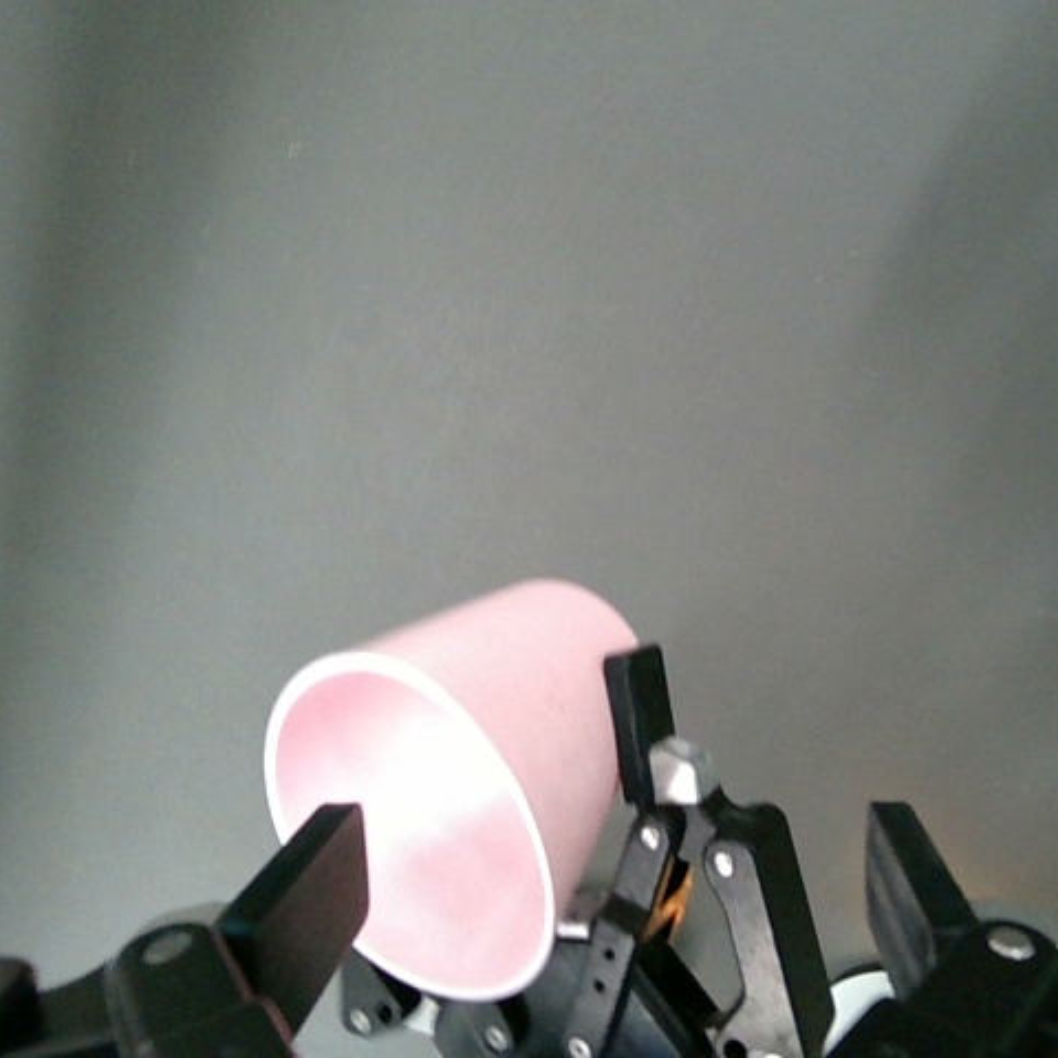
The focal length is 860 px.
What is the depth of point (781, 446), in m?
0.584
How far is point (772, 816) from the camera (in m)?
0.211
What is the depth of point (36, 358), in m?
0.602
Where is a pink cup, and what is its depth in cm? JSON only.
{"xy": [490, 876], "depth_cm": 21.5}
